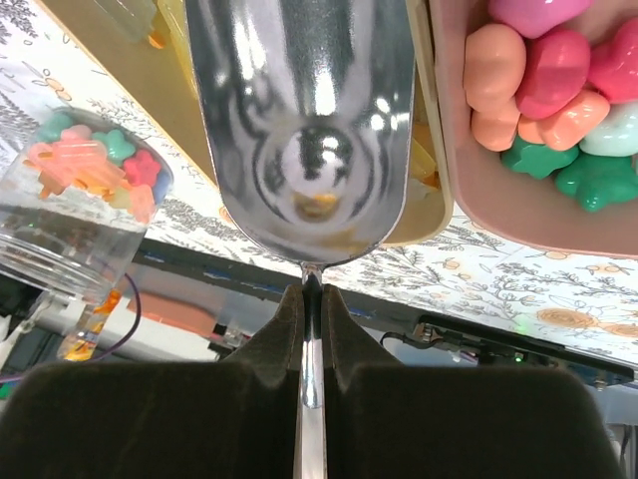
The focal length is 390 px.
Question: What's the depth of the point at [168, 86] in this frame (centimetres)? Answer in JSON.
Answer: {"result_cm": 15}

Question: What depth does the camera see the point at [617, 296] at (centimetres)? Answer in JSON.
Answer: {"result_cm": 24}

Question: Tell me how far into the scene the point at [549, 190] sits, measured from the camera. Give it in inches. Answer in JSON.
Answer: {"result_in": 6}

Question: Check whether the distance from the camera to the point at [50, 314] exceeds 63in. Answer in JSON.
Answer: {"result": true}

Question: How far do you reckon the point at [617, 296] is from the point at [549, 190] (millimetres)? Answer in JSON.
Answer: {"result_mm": 152}

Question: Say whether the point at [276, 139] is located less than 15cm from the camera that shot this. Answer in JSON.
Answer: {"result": true}

